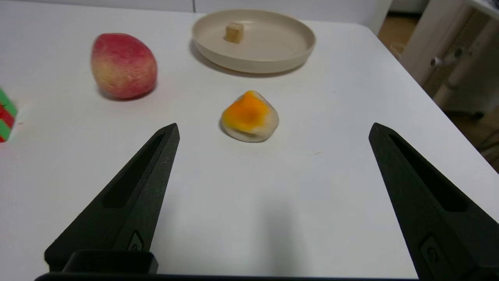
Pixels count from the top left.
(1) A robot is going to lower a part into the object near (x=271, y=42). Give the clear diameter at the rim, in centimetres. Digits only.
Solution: 20.3
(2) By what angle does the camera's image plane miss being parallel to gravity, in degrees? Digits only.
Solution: 45
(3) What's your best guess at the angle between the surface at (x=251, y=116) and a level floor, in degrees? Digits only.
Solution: 54
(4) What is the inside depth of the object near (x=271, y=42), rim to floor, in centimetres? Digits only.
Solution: 2.8
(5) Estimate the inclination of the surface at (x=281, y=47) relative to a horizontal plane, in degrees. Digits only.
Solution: 1
